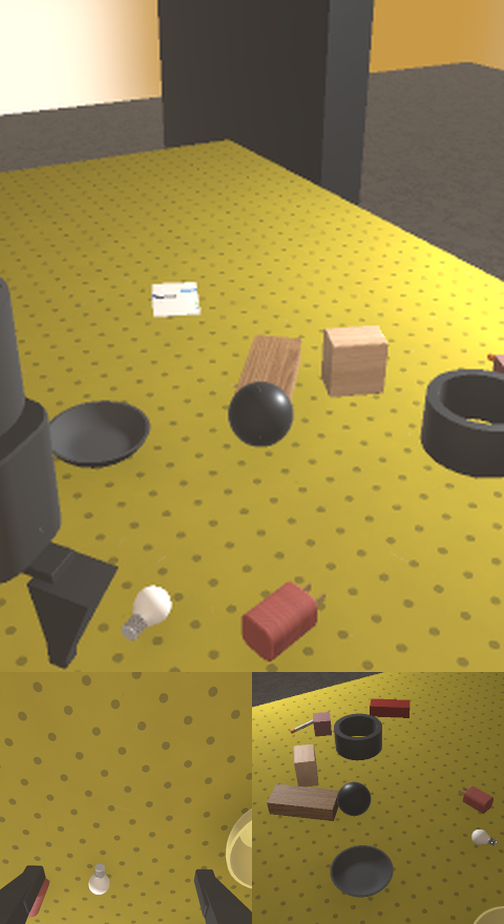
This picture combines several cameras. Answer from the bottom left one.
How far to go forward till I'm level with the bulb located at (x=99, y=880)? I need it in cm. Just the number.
8.1
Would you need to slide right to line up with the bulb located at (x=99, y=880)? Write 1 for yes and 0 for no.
0
